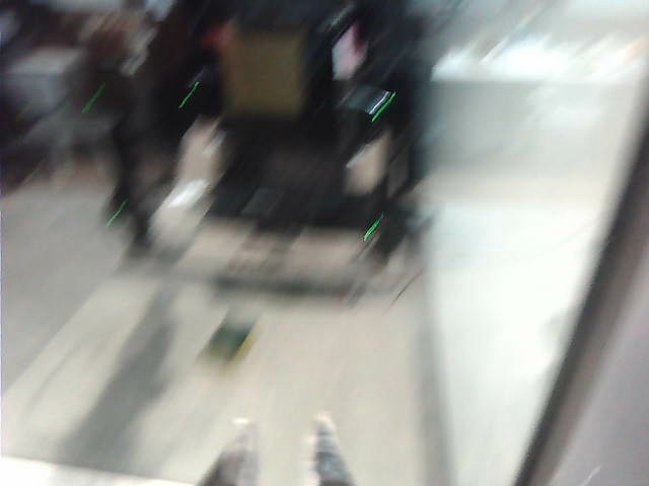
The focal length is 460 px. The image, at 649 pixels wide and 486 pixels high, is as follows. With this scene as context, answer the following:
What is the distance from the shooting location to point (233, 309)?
1.01 m

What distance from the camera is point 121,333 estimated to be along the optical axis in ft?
3.08

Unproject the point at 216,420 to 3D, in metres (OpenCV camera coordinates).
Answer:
(-0.187, 0.295, 0.762)

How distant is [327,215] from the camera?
126.4 centimetres

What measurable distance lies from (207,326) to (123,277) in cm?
28.9

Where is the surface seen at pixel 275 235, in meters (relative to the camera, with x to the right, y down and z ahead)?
(-0.147, -0.017, 1.229)

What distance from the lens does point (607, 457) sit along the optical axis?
46.9 centimetres

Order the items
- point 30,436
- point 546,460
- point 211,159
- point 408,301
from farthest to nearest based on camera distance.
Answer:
point 211,159 → point 408,301 → point 30,436 → point 546,460

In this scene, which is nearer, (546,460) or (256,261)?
(546,460)

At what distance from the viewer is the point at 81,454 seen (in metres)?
0.71

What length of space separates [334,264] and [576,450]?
0.71 m

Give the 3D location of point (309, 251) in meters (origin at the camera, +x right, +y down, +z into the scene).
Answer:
(-0.052, 0.025, 1.165)

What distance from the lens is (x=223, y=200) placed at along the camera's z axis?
52.04 inches

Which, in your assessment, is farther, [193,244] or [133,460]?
[193,244]

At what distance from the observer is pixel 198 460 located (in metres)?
0.70

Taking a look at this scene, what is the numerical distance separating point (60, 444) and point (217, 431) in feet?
0.79

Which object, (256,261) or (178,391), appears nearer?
(178,391)

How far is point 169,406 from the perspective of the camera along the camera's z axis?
0.79 m

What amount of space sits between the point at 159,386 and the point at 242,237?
480 millimetres

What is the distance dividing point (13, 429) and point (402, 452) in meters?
0.62

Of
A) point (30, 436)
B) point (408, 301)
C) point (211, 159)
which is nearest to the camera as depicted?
point (30, 436)

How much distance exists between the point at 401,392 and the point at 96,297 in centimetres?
70.0

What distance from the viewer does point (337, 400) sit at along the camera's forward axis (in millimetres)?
801
